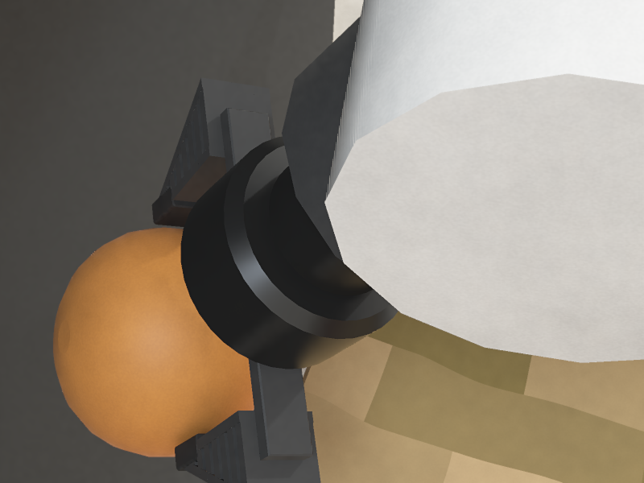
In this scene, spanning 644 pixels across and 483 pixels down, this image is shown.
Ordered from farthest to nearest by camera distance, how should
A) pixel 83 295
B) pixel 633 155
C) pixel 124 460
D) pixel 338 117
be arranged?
pixel 124 460
pixel 83 295
pixel 338 117
pixel 633 155

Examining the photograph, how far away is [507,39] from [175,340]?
21.3cm

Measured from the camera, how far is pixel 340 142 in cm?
26.3

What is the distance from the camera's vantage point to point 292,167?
31.9 centimetres

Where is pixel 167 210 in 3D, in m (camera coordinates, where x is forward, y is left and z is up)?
(0.447, 0.053, 0.011)

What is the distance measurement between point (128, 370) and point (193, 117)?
0.085 metres

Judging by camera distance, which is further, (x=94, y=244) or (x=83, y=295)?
(x=94, y=244)

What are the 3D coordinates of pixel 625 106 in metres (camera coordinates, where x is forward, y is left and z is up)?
(0.221, -0.052, 0.023)

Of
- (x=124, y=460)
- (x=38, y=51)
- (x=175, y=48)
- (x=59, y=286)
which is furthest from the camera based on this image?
(x=124, y=460)

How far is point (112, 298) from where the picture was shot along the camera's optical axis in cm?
41.9

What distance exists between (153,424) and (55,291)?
0.697 ft

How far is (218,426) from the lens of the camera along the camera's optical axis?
1.307 feet

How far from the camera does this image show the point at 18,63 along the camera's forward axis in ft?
1.649

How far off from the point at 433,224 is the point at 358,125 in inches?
1.17

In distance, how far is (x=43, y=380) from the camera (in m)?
0.639

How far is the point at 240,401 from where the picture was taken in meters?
0.430

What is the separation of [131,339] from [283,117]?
599 millimetres

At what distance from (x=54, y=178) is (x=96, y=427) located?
0.567ft

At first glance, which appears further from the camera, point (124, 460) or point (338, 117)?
point (124, 460)

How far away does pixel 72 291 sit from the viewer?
1.427ft

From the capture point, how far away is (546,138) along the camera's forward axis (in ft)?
0.761

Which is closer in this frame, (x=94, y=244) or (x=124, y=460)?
(x=94, y=244)

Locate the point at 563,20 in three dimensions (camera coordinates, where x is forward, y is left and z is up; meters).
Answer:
(0.224, -0.041, 0.038)
